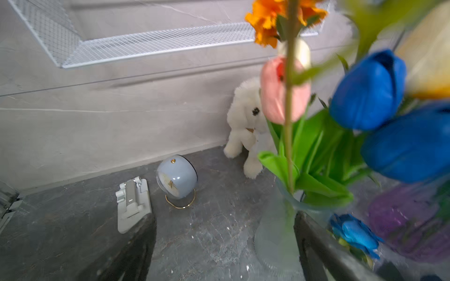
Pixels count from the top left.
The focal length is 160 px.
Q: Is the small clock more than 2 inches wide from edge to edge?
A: Yes.
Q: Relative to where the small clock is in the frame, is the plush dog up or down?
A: Up.
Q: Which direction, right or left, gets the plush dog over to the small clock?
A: Left.
